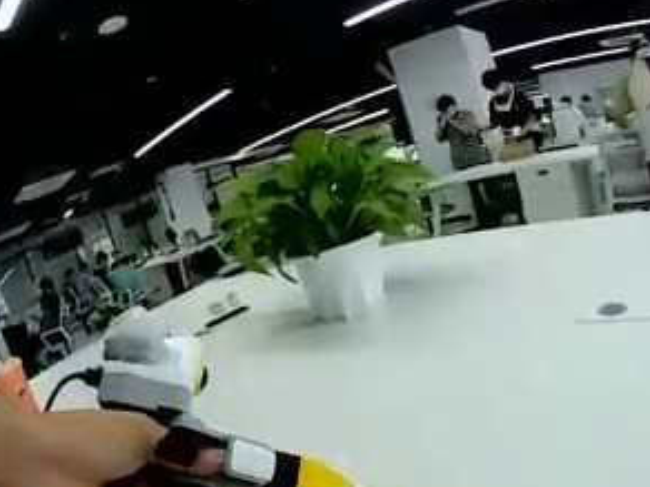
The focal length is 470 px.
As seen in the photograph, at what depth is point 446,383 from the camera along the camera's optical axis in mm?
471

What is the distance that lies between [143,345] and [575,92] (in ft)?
22.337

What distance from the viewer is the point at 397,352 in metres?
0.598

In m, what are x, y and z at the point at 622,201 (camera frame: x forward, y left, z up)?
(2.696, -1.959, 0.368)

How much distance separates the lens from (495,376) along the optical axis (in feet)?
1.471

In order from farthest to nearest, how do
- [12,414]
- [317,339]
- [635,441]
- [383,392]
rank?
[317,339]
[383,392]
[635,441]
[12,414]

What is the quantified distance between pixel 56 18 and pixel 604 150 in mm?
3957

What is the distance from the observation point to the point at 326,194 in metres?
0.700

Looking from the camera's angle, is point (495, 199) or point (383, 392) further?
point (495, 199)

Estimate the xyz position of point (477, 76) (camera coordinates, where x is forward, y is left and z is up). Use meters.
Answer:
(5.362, -1.797, 2.138)

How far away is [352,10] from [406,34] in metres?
1.440

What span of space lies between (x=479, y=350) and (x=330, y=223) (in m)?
0.339

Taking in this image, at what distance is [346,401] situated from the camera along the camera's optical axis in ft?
1.670

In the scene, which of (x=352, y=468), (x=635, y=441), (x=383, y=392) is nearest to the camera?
(x=635, y=441)

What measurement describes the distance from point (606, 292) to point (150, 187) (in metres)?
6.468

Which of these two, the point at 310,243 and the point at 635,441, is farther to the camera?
the point at 310,243

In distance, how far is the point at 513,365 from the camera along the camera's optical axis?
0.458 meters

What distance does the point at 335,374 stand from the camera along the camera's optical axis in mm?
595

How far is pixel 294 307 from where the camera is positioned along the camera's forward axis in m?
1.005

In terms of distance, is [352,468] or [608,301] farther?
[608,301]

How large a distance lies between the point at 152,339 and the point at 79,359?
1.296 m

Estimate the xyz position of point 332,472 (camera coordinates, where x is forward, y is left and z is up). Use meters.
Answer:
(0.292, -0.003, -0.155)

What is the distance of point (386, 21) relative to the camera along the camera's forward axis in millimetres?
4973
